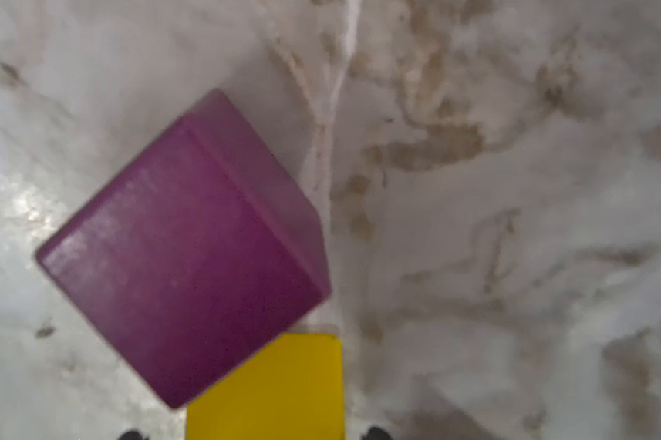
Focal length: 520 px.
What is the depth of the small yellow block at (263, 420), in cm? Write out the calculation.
Physical size ≈ 2.9 cm
Endpoints: (186, 420), (345, 420)
Apparent size = 345 − 186 = 159 px
Depth = focal length × physical size / apparent size = 520 × 2.9 / 159 = 9.5 cm
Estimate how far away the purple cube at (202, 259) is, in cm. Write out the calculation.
Physical size ≈ 2.9 cm
Endpoints: (123, 170), (273, 339)
Apparent size = √((273 − 123)² + (339 − 170)²) = 226 px
Depth = focal length × physical size / apparent size = 520 × 2.9 / 226 = 6.7 cm
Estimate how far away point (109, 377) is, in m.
0.106
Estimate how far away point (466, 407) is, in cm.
10.3
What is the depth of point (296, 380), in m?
0.096
